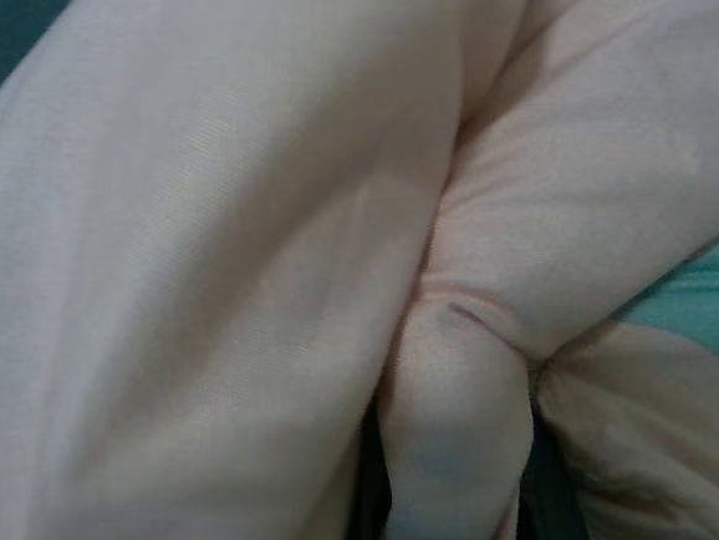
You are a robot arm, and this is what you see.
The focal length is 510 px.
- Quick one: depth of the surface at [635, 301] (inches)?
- That's 2.8 in.
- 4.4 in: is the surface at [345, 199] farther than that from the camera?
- no
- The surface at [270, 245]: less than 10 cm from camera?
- yes
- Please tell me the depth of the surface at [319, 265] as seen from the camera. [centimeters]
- 6.1 cm from the camera.
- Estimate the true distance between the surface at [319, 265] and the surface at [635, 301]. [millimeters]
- About 46 mm, straight-line.
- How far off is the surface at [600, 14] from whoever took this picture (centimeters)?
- 6.6 cm from the camera.
